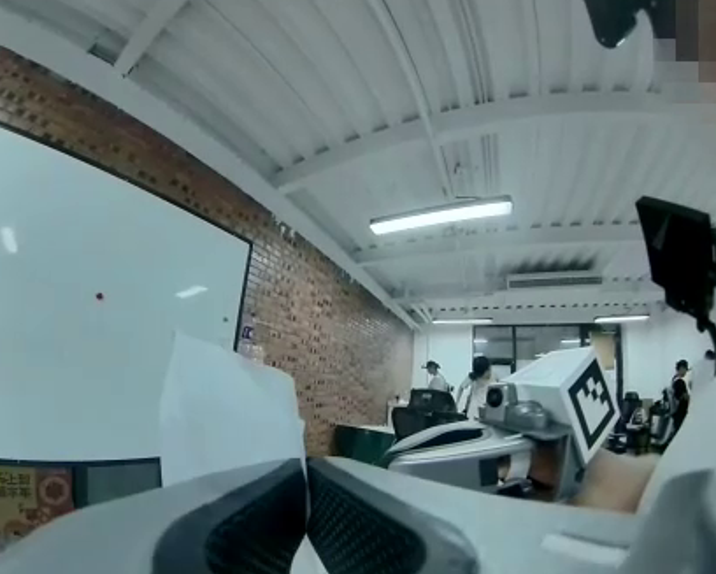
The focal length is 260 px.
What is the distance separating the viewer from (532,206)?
227.8 cm

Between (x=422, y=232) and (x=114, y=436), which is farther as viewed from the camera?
(x=422, y=232)

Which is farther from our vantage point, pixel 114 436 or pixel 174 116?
pixel 174 116

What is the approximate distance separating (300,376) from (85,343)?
1726mm

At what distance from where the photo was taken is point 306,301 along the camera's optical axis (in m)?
2.20

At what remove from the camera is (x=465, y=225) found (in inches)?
105.86

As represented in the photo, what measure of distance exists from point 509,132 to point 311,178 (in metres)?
1.39

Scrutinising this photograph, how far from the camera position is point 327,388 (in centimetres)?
235.9

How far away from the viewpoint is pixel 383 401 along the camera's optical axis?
11.873ft

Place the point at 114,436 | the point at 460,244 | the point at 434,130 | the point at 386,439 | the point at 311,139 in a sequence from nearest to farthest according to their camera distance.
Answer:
1. the point at 114,436
2. the point at 434,130
3. the point at 311,139
4. the point at 386,439
5. the point at 460,244

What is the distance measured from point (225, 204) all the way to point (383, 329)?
277.0 centimetres

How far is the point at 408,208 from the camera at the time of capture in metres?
2.48

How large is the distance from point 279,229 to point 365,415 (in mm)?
2433

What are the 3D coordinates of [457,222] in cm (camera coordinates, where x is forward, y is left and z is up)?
(265.1, -98.4, 65.3)

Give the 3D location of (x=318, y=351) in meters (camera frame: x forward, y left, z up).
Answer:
(2.287, 0.344, -0.576)

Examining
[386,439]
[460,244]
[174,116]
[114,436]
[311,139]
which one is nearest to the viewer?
[114,436]

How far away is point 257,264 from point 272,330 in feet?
1.59

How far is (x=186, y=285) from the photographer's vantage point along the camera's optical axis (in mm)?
704

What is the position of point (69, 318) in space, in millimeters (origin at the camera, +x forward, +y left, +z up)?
(394, 660, -42)

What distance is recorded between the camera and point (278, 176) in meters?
2.04

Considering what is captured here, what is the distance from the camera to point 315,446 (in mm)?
2087

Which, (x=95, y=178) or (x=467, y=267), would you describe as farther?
(x=467, y=267)

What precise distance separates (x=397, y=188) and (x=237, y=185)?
1.27 meters
